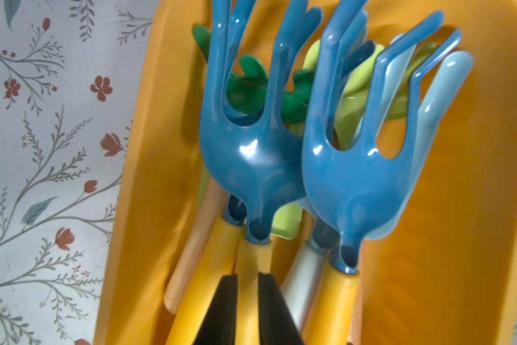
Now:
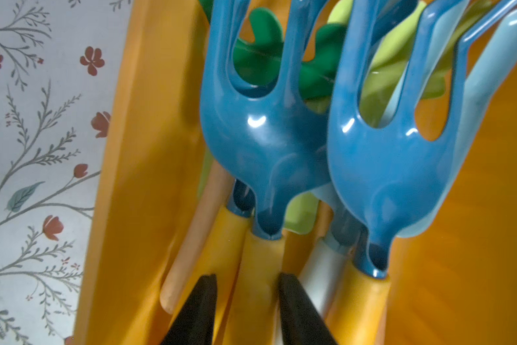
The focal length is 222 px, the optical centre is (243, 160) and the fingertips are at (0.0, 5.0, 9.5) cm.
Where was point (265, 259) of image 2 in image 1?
[256, 261]
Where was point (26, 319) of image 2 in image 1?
[39, 324]
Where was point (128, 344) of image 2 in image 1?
[136, 343]
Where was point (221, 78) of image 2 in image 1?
[217, 110]
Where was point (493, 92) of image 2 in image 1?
[441, 117]
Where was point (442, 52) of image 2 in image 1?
[399, 85]
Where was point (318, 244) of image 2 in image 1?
[302, 247]
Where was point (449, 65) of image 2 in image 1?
[405, 94]
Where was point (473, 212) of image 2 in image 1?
[431, 217]
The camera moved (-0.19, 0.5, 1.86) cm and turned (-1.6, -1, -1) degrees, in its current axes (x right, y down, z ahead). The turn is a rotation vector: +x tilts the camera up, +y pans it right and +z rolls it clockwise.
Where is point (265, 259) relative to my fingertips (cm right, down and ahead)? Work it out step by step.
Match in image 1: (256, 261)
Lens distortion: small
With the camera's turn undone = (256, 261) rotated by (1.6, 1, 1) degrees = (258, 254)
Shift in x = 258 − 265 = -7 px, too small to triangulate
Estimated depth ≈ 9.2 cm
Right of the camera ≈ 0.9 cm
Down from the camera ≈ 3.8 cm
From the fingertips = (right, down, depth) − fingertips = (0.9, 3.8, 9.2) − (0.0, 5.0, 9.5) = (0.9, -1.2, -0.3) cm
If I closed now, would that point be between the fingertips? maybe
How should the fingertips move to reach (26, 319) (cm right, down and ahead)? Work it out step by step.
Match in image 1: (39, 324)
Lens distortion: small
With the camera's turn undone = (39, 324) rotated by (1.6, 1, 1) degrees = (47, 309)
Shift in x = 47 − 26 = 21 px
Pixels from centre = 47 − 243 = -196 px
Depth = (focal length × move right − pixels from centre × move ahead) / shift = (222 × (-0.19) − (-196) × 1.86) / 21 = (-42.18 − (-364.56)) / 21 = 322.38 / 21 = 15.4 cm
Right of the camera ≈ -15.2 cm
Down from the camera ≈ 10.4 cm
From the fingertips = (right, down, depth) − fingertips = (-15.2, 10.4, 15.4) − (0.0, 5.0, 9.5) = (-15.2, 5.4, 5.9) cm
If I closed now, would that point be between the fingertips? no
